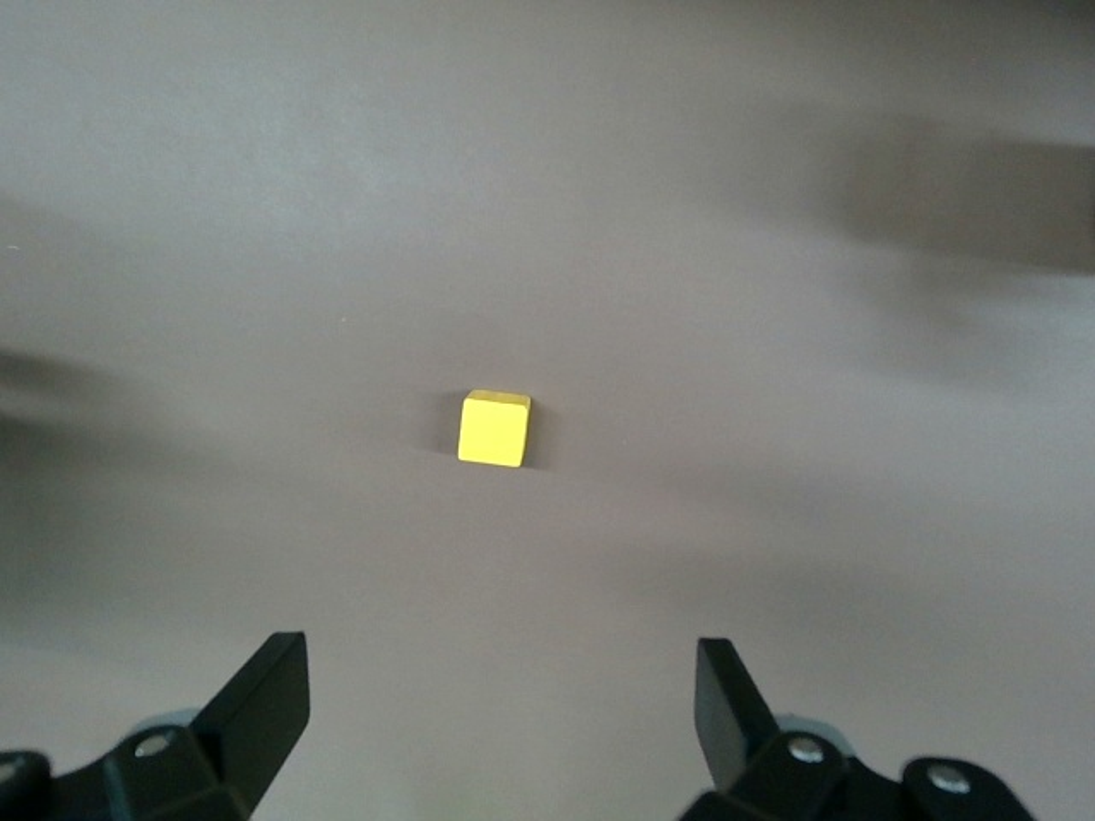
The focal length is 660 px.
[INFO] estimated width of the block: 6 centimeters.
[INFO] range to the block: 51 centimeters.
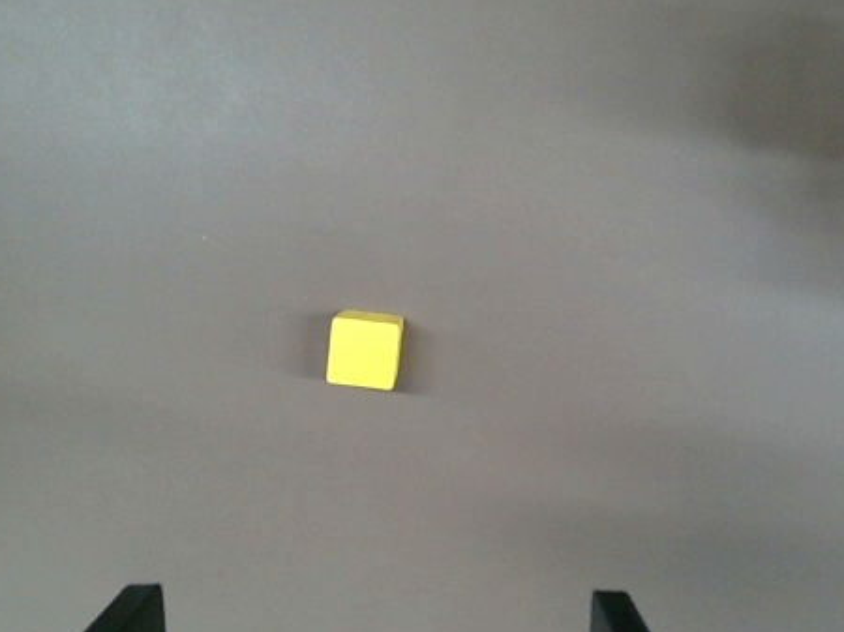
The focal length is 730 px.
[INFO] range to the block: 53 centimeters.
